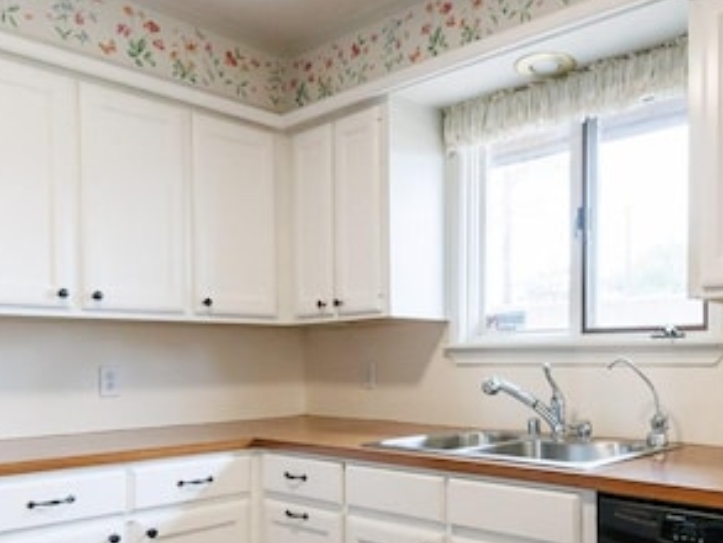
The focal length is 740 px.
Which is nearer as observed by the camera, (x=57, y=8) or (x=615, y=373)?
(x=615, y=373)

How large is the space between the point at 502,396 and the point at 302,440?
2.30 ft

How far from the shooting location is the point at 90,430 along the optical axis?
284 centimetres

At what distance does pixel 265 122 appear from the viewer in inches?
123

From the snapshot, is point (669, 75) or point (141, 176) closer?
point (669, 75)

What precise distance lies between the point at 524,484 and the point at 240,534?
116 cm

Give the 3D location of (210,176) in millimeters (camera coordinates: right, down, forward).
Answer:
(-530, -340, 2993)

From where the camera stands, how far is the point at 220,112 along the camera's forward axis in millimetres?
3030

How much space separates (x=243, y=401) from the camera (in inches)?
129

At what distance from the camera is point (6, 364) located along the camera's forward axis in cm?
272

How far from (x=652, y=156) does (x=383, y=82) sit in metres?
0.97

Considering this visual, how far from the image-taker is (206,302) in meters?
2.91

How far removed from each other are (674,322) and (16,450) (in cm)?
200

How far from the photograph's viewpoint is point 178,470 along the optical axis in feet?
7.81

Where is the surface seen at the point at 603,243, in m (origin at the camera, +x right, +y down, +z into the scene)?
(0.82, -0.10, 2.40)

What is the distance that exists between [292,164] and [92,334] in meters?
1.00

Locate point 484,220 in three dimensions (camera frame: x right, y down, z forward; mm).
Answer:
(476, -189, 2786)

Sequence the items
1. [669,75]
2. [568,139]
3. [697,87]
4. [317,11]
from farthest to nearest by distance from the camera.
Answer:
1. [317,11]
2. [568,139]
3. [669,75]
4. [697,87]

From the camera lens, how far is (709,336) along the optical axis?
1.94 metres

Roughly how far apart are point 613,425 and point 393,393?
1034mm

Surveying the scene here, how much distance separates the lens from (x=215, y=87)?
10.6ft

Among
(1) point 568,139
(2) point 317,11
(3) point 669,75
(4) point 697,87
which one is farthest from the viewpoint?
(2) point 317,11

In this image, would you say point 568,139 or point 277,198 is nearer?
point 568,139
